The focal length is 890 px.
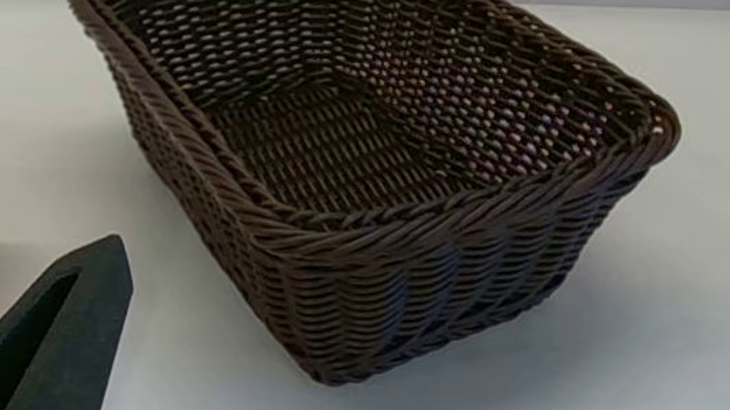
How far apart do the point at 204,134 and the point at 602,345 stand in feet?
0.620

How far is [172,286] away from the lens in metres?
0.413

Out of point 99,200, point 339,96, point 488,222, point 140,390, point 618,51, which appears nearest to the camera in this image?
point 488,222

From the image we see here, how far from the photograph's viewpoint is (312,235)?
0.292m

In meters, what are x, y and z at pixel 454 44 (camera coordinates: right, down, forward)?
(0.048, -0.085, 0.485)

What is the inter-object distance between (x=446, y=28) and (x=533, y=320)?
17.9 cm

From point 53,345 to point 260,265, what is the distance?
227 mm

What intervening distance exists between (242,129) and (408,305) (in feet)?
0.736

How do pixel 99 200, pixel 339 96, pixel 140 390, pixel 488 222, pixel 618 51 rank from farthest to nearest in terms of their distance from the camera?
pixel 618 51
pixel 339 96
pixel 99 200
pixel 140 390
pixel 488 222

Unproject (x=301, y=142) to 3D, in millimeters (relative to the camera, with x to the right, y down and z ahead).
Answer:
(-36, -34, 513)

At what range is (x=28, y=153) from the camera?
51.5cm

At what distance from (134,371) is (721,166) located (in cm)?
34.3

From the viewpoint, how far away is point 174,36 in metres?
0.516

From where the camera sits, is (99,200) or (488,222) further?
(99,200)

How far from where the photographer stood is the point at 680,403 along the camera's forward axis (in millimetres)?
347

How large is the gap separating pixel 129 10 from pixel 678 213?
31.5cm

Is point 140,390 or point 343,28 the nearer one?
point 140,390

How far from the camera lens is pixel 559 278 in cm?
38.8

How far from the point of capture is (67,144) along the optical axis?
1.719ft

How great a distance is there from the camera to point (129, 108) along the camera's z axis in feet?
1.510

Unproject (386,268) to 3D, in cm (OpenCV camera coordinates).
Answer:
(0.8, 2.3, 30.8)

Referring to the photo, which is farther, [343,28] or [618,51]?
[618,51]

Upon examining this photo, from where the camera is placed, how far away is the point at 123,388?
35.6cm
